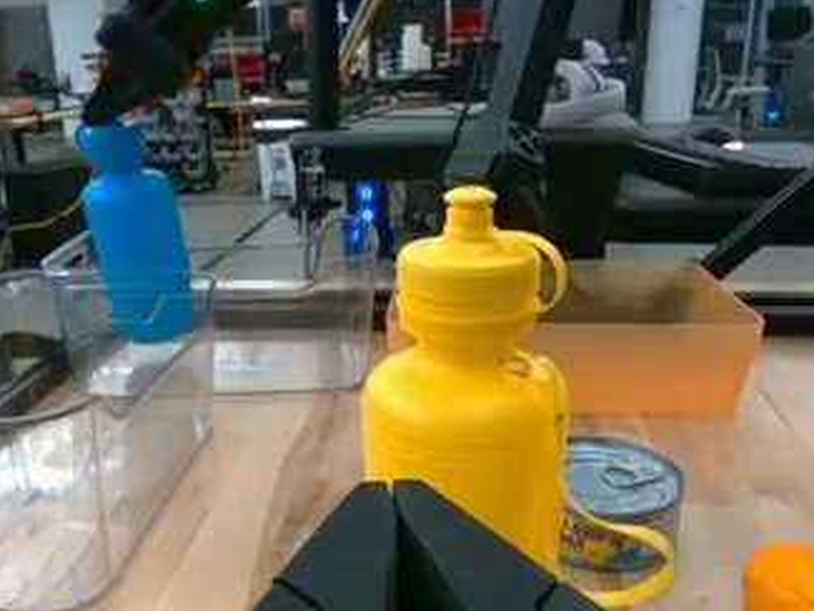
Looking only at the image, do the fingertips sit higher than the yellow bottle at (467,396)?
no
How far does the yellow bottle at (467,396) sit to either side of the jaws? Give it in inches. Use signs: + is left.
-1.4
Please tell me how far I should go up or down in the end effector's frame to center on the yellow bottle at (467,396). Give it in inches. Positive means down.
1.7
